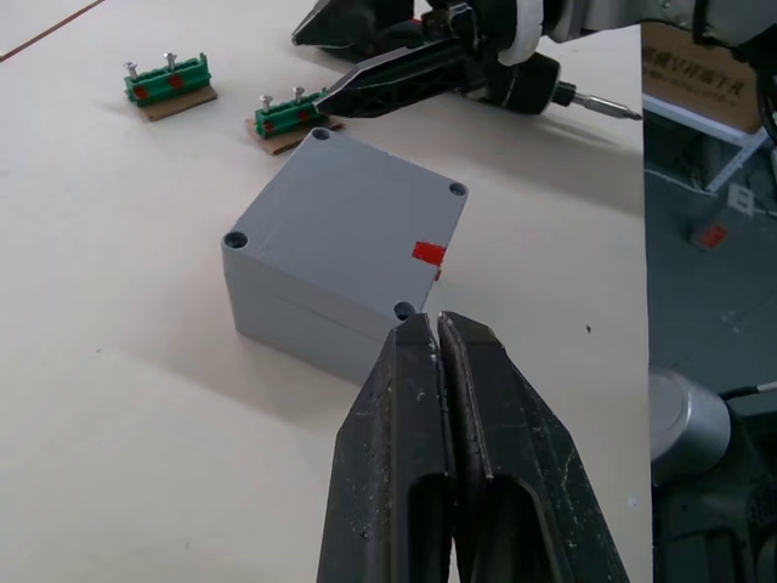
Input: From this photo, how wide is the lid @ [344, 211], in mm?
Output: ~70 mm
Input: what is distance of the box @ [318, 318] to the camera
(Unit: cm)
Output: ~17.2 cm
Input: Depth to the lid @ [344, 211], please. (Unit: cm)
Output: ~17.9 cm
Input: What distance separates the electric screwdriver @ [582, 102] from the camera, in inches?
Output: ~12.9 in
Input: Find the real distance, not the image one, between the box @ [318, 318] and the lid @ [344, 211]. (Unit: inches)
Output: ~1.6 in
